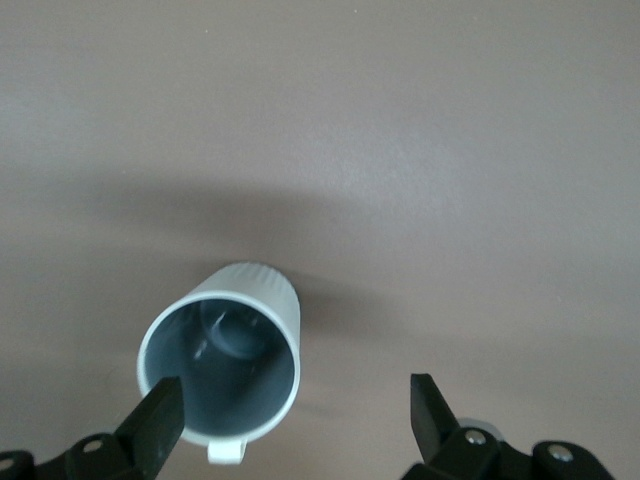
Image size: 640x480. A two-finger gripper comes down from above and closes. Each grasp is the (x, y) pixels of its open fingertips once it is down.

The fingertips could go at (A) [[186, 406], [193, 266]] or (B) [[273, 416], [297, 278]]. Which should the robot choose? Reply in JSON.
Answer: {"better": "A", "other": "slips"}

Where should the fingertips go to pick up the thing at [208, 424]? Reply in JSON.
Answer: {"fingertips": [[193, 291], [307, 330]]}

